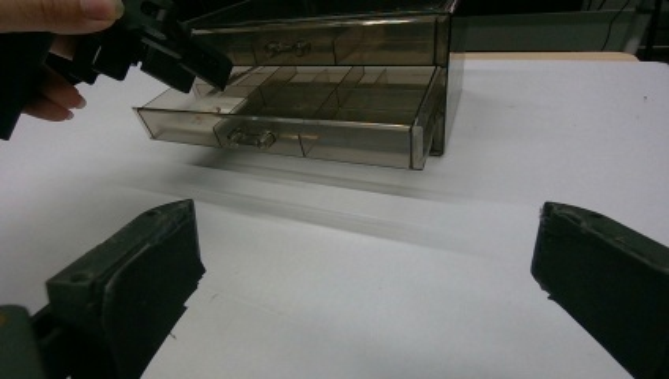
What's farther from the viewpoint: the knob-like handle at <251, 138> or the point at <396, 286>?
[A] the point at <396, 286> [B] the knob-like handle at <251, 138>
[B] the knob-like handle at <251, 138>
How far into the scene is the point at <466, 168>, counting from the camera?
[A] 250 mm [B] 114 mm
[A] 250 mm
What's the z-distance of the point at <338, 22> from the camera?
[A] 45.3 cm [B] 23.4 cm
[B] 23.4 cm
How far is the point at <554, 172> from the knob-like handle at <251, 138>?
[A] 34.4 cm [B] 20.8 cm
[B] 20.8 cm
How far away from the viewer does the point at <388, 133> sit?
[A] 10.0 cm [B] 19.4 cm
[B] 19.4 cm
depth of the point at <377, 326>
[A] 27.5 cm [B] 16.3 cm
[B] 16.3 cm
